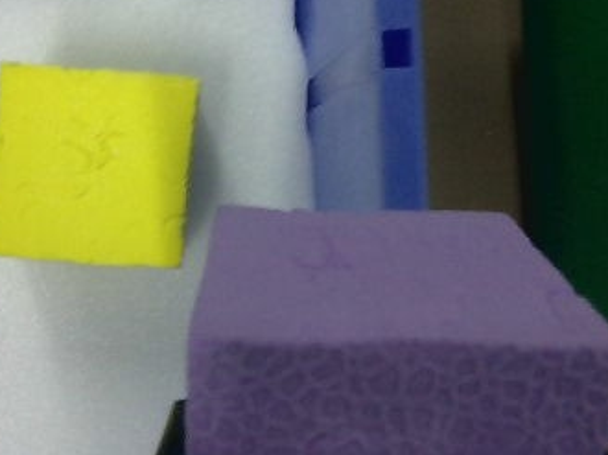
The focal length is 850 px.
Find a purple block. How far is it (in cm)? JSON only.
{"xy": [404, 396], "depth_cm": 12.6}
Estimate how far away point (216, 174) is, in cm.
33.3
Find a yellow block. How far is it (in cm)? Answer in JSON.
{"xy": [89, 170], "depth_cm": 26.6}
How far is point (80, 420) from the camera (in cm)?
32.0
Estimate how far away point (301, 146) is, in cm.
33.6
